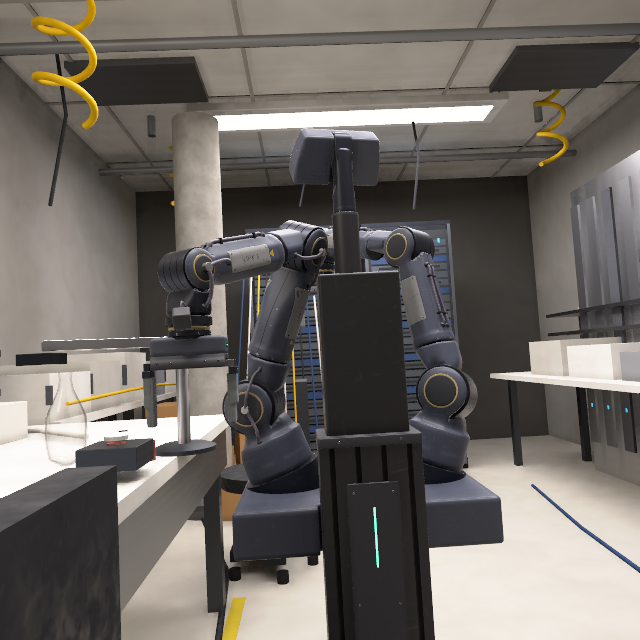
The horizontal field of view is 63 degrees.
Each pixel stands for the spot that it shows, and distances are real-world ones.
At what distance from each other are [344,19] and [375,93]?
3.357ft

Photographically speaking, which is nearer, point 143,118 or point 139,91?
point 139,91

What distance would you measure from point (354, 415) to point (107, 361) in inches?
114.41

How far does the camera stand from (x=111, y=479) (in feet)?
1.996

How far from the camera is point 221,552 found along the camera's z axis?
7.670ft

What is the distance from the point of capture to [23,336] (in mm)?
3684

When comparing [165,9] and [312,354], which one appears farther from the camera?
[312,354]

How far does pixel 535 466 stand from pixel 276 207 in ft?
13.398

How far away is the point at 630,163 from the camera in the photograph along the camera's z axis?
151.69 inches

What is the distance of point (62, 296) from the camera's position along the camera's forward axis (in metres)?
4.323

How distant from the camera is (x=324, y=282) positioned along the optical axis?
843 millimetres

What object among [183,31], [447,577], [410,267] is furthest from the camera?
[183,31]

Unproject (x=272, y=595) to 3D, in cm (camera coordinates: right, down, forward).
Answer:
(-22.2, 128.7, 244.9)

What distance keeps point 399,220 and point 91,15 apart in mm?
4425

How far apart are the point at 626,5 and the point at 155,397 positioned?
13.221 feet

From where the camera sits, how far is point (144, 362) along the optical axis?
13.603 ft

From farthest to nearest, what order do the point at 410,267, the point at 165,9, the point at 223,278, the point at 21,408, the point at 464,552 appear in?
the point at 165,9 → the point at 464,552 → the point at 21,408 → the point at 410,267 → the point at 223,278

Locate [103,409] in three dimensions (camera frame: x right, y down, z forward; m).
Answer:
(-1.330, 0.550, 3.219)

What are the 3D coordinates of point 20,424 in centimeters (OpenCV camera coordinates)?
(-112.6, 39.3, 197.0)

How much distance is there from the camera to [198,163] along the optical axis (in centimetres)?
393.7

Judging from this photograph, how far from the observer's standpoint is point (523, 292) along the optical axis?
6519 mm

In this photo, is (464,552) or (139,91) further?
(139,91)

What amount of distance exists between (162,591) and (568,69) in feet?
14.655
